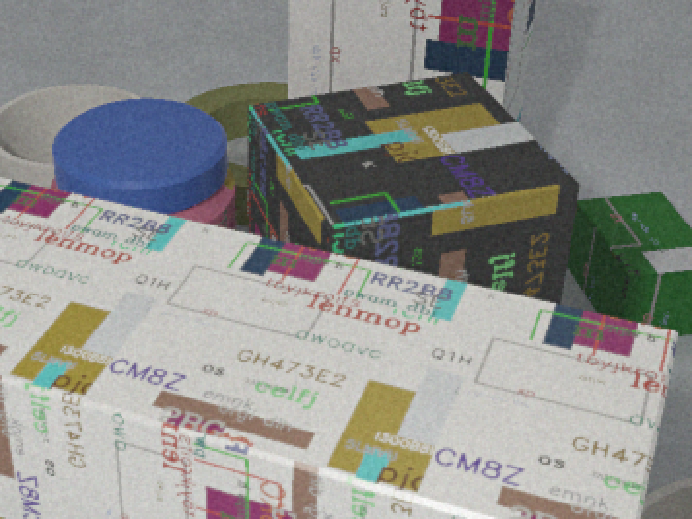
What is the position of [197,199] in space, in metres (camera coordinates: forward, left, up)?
(0.422, 0.050, 0.020)

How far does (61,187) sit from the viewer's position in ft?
1.394

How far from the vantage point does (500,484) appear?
0.209 m

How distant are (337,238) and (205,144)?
0.393 ft

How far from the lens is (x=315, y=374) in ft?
0.749

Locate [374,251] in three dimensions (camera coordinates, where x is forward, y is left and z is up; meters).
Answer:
(0.332, -0.007, 0.002)

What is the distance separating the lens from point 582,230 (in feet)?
1.979

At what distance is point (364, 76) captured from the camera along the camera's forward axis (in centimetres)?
52.7

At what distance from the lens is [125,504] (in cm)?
23.1

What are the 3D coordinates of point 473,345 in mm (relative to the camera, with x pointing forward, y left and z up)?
(237, -23, -16)

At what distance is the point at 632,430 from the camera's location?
221 millimetres

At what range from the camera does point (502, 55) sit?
1.655ft

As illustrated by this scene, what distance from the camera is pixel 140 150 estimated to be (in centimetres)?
42.5
